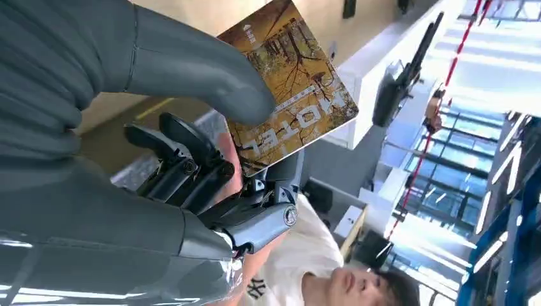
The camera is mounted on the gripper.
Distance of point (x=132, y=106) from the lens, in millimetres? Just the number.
457
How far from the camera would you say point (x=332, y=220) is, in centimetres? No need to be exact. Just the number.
328
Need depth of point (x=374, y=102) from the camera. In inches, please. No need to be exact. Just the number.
29
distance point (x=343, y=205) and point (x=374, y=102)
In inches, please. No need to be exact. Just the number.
105
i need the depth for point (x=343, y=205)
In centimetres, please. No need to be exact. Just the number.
324
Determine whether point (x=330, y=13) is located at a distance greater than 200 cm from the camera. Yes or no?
no
